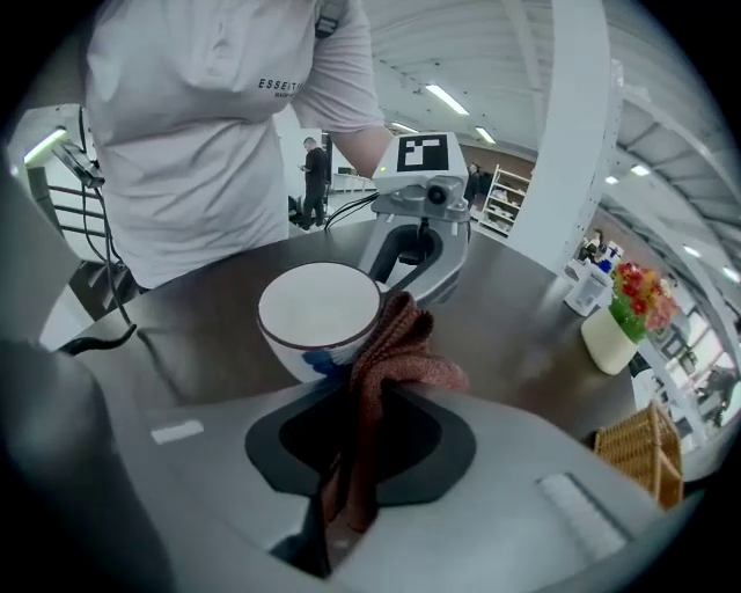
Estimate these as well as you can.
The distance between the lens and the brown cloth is 3.1 in.
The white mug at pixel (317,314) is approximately 2.6 in in width.
